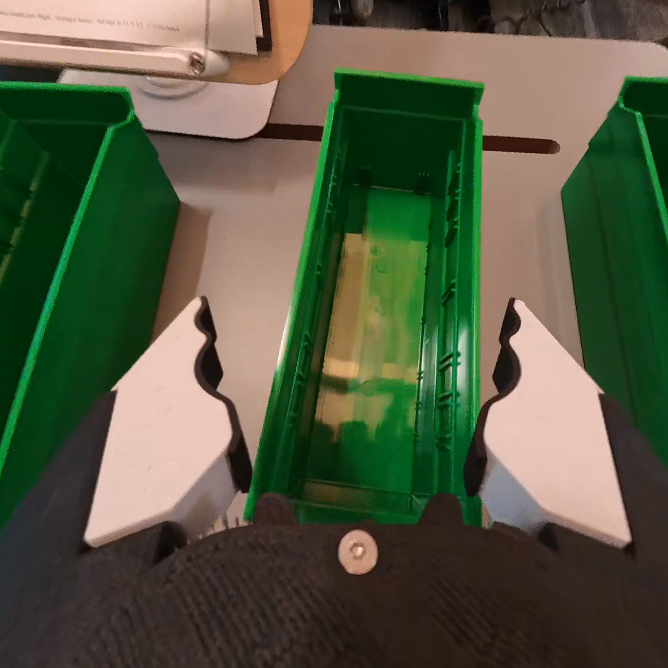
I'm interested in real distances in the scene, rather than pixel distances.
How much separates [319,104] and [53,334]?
1.062 feet

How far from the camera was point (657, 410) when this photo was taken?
7.18 inches

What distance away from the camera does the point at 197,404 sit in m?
0.082

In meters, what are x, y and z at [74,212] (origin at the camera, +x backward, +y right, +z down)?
(-0.307, -0.225, -0.108)

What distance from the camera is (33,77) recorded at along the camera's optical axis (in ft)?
1.245

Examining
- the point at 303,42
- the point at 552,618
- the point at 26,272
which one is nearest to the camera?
the point at 552,618

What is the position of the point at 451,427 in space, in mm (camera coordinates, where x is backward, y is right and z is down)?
(-183, 66, 52)

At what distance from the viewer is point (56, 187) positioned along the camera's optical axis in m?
0.289

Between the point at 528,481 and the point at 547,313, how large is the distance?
0.262 metres

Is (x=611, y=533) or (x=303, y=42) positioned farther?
(x=303, y=42)

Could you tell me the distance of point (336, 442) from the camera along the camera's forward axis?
0.255 meters

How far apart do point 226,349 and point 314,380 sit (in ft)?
0.272

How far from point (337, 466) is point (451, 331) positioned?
0.130m

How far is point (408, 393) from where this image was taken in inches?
10.30

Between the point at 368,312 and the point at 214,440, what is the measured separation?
220 millimetres

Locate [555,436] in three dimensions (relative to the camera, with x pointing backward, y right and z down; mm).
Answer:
(-69, 48, 22)

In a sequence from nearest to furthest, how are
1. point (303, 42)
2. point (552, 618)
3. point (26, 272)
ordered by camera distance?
point (552, 618) → point (303, 42) → point (26, 272)

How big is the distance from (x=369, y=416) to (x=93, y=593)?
0.217m

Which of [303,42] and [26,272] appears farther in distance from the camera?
[26,272]

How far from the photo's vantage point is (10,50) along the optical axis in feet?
0.779

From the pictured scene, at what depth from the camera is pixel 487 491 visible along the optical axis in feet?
0.230

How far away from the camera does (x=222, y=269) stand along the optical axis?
0.301 m
